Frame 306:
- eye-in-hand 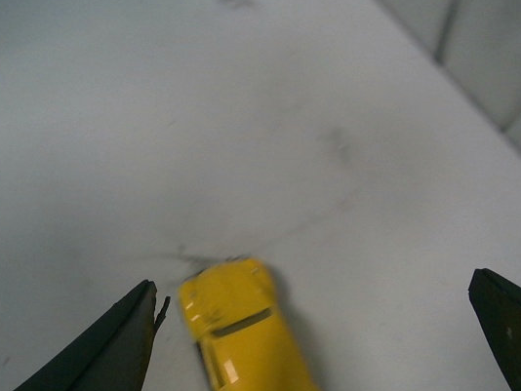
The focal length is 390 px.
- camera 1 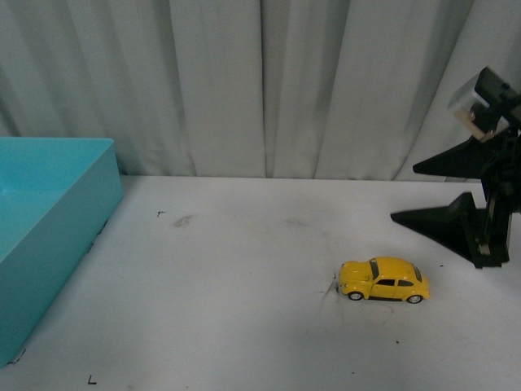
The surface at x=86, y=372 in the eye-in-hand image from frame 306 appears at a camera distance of 0.071 meters.
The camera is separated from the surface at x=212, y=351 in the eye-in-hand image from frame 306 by 0.170 meters.
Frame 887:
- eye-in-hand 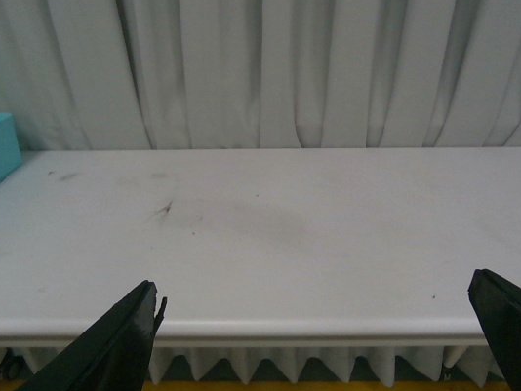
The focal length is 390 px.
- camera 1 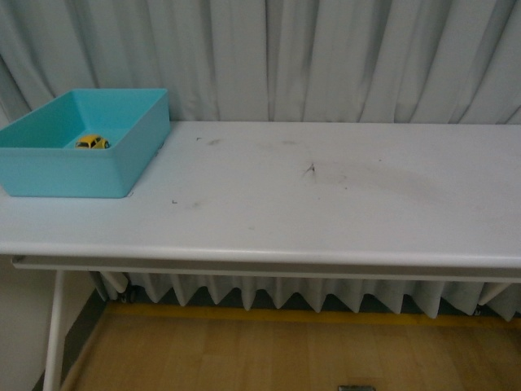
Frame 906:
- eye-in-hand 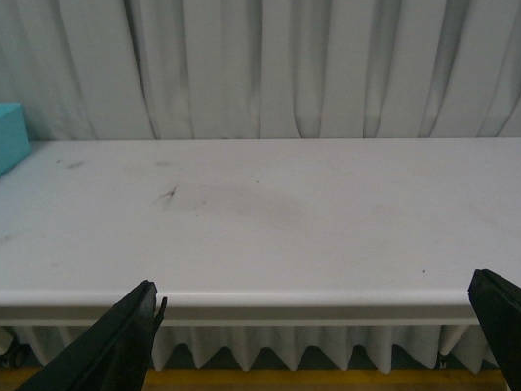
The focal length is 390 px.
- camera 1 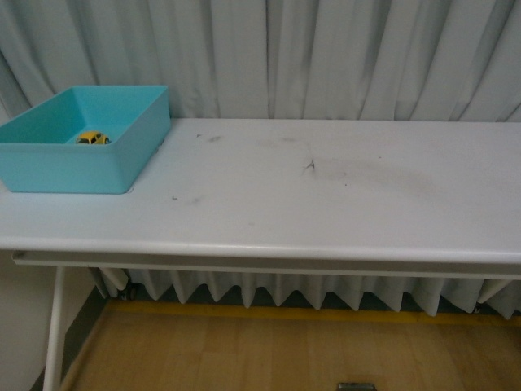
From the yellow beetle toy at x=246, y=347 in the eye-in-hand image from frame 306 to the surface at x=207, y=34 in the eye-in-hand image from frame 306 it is 0.267 meters.
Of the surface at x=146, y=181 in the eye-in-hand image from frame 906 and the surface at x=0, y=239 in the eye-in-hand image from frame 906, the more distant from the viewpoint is the surface at x=146, y=181 in the eye-in-hand image from frame 906.
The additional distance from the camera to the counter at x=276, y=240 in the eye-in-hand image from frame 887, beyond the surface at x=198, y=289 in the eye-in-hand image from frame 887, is 0.073 meters.
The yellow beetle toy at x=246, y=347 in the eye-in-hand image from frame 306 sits 0.165 meters from the camera.
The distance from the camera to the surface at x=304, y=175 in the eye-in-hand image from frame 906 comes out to 0.689 meters.
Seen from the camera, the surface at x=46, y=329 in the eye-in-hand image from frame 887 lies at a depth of 0.421 meters.
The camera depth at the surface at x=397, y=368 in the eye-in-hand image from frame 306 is 0.199 meters.
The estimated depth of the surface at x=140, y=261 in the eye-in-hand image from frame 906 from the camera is 0.502 meters.
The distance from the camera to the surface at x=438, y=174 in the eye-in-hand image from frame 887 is 0.704 meters.
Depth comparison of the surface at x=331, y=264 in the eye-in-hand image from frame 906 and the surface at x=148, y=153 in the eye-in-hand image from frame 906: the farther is the surface at x=148, y=153 in the eye-in-hand image from frame 906.
